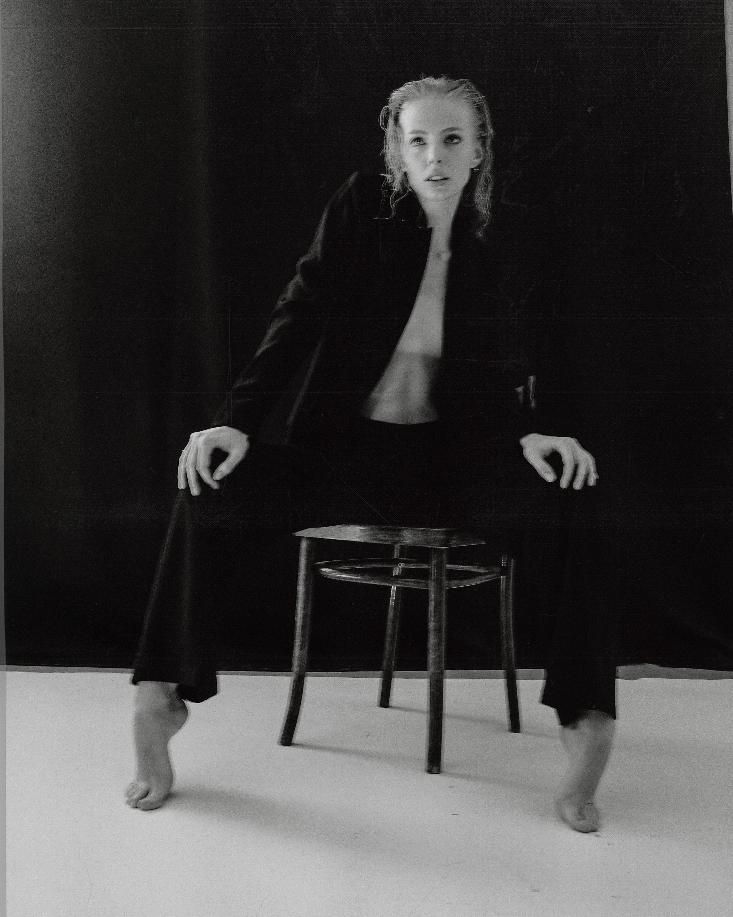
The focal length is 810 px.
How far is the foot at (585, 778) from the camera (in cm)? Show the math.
Edge pixels: (592, 710), (572, 828)
Actual size ~ 21.3 cm
Size in pixels = sqrt((592 - 572)**2 + (828 - 710)**2) = 120 px
Distance from the camera = focal length * actual size / size in pixels = 810 * 21.3 / 120 = 143.8 cm
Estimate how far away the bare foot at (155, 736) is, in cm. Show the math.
Edge pixels: (163, 682), (150, 809)
Actual size ~ 23.9 cm
Size in pixels = sqrt((163 - 150)**2 + (809 - 682)**2) = 128 px
Distance from the camera = focal length * actual size / size in pixels = 810 * 23.9 / 128 = 151.2 cm
